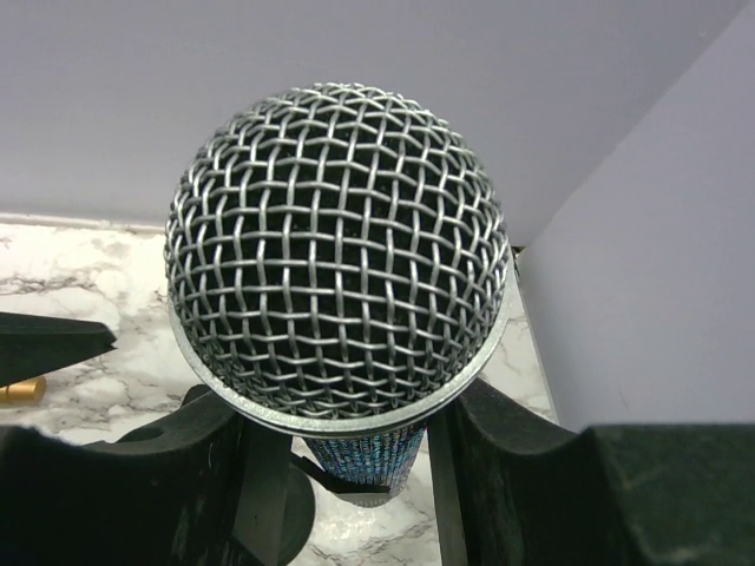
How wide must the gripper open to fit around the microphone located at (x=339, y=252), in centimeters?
Somewhere near 6.0 cm.
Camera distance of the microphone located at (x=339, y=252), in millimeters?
The microphone located at (x=339, y=252) sits about 67 mm away.
